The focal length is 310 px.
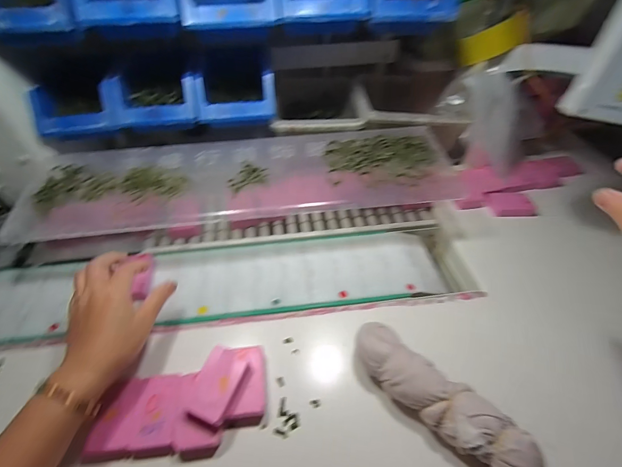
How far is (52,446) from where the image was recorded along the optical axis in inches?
9.65

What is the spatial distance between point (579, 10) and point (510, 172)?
27.7cm

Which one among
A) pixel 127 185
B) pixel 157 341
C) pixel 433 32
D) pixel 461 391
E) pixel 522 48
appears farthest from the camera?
pixel 433 32

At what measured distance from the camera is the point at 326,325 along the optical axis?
1.348 ft

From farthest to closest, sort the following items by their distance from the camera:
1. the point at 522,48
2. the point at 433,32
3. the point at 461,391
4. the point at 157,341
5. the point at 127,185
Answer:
the point at 433,32
the point at 522,48
the point at 127,185
the point at 157,341
the point at 461,391

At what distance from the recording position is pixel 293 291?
16.81 inches

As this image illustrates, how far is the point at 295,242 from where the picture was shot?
49.6cm

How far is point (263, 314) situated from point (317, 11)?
0.416 meters

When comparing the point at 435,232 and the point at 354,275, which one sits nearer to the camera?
the point at 354,275

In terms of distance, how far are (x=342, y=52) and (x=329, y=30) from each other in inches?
1.85

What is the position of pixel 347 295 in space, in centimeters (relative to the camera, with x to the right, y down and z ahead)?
(5.0, 8.7, 42.5)

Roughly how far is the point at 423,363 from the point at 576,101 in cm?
36.7

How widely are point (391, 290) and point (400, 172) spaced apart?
17.2 centimetres

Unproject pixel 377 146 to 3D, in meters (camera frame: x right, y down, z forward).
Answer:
(0.100, -0.132, 0.472)

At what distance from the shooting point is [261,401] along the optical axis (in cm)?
33.0

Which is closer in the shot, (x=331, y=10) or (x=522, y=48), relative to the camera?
(x=331, y=10)

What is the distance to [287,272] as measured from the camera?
444 mm

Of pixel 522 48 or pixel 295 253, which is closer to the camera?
pixel 295 253

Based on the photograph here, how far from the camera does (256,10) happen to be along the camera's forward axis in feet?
1.365

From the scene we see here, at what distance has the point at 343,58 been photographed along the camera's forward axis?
63.6 centimetres

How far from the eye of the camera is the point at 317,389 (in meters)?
0.388

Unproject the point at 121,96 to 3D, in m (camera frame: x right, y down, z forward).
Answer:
(-0.303, -0.218, 0.484)

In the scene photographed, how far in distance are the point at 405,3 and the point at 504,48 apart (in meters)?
0.206
